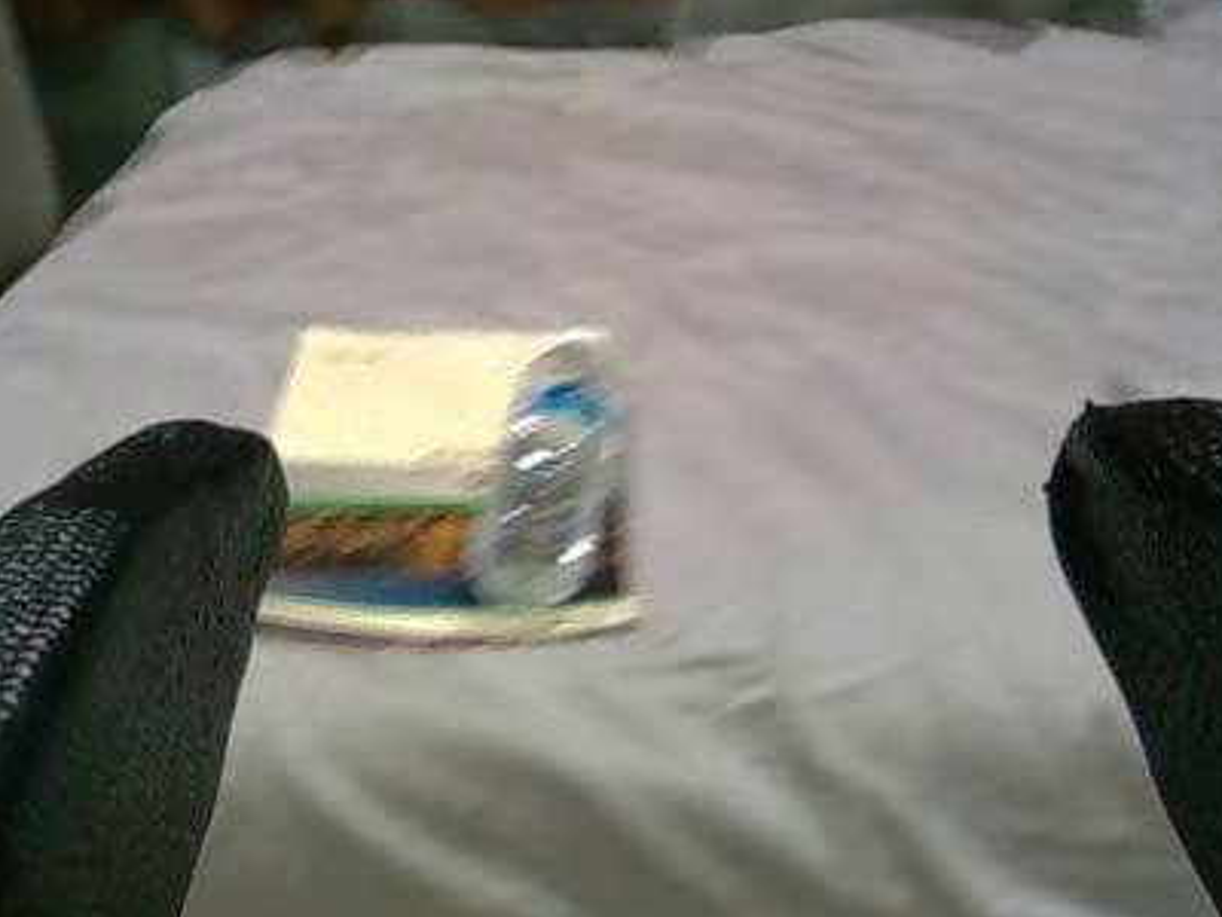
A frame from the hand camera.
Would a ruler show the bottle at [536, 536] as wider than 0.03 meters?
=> Yes
